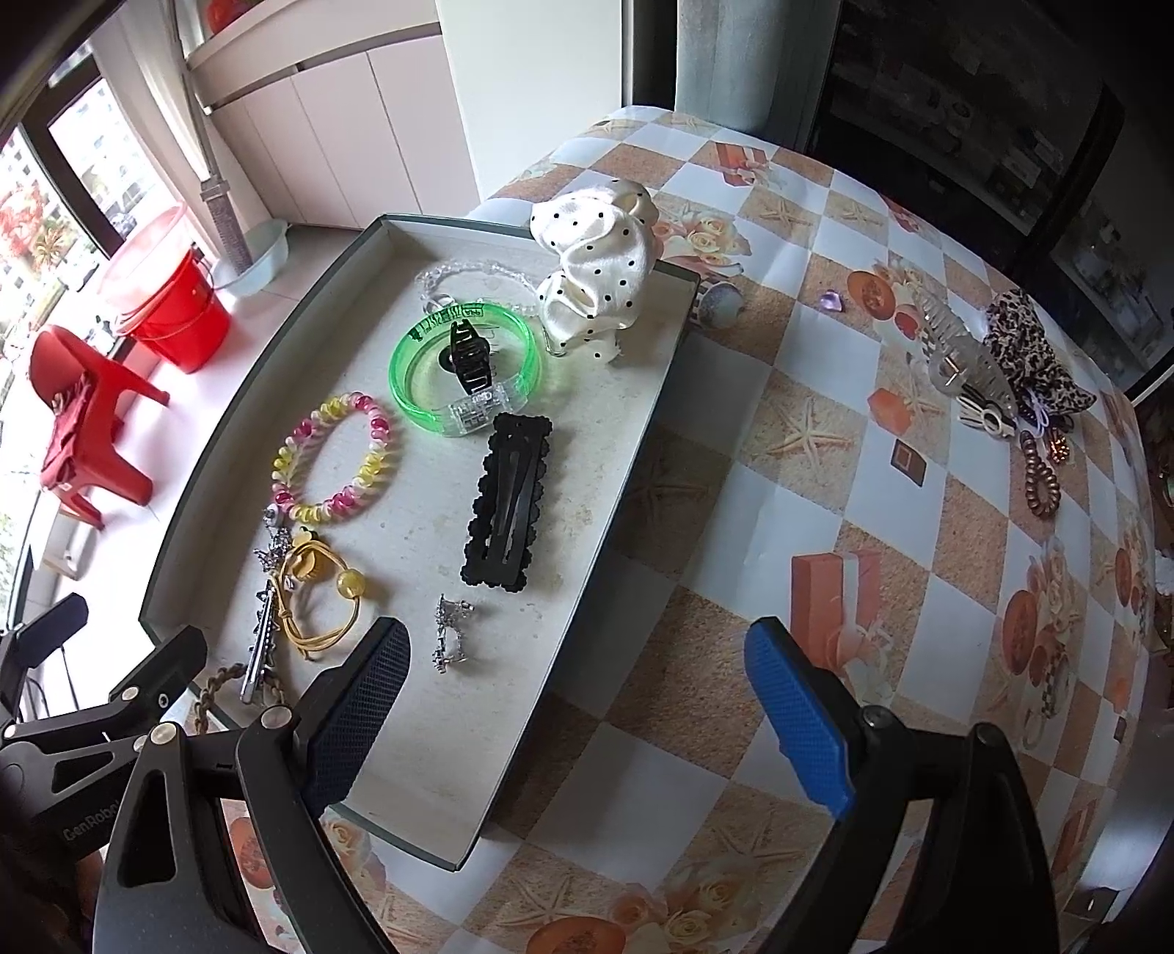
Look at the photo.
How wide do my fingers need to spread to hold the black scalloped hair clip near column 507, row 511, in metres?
Roughly 0.028 m.
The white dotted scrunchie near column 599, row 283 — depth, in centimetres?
Roughly 16.6 cm.
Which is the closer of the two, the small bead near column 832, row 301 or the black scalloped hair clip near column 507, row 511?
The black scalloped hair clip is closer to the camera.
